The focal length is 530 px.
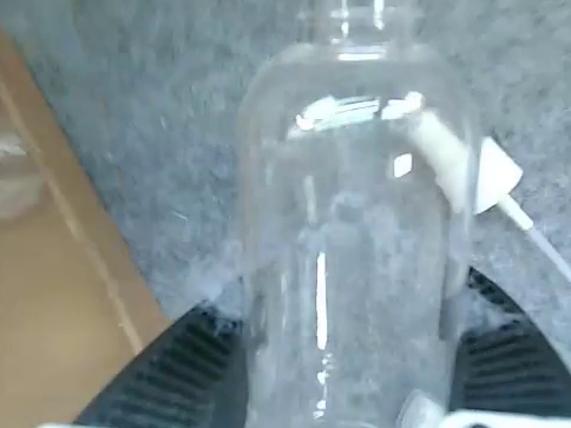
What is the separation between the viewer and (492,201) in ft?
0.555

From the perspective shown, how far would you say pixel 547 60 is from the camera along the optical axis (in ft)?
0.597

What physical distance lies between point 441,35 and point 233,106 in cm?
7.8

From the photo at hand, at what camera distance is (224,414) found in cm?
9.3

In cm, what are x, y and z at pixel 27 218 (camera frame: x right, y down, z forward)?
(-9.5, 0.2, 20.2)

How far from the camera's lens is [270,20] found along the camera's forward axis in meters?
0.188

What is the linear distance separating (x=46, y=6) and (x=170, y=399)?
0.536 feet

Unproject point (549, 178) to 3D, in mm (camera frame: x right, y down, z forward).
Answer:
(93, -13, 186)

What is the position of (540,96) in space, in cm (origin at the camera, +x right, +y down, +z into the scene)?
(9.0, -4.1, 18.3)

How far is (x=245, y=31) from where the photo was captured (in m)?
0.190

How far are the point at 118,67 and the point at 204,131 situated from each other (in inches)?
1.52

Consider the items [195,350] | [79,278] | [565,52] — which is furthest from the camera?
[79,278]

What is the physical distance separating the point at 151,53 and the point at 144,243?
0.069 metres

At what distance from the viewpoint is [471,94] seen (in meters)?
0.185

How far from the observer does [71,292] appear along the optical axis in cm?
20.3

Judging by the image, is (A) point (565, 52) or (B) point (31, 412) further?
(B) point (31, 412)

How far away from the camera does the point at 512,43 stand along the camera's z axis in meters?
0.182

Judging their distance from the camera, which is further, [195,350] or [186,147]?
[186,147]

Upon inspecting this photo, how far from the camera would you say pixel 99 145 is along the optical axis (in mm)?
198

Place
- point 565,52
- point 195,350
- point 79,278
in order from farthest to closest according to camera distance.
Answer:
point 79,278
point 565,52
point 195,350

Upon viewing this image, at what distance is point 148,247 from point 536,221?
14.1 centimetres

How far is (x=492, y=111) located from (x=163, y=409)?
151 millimetres
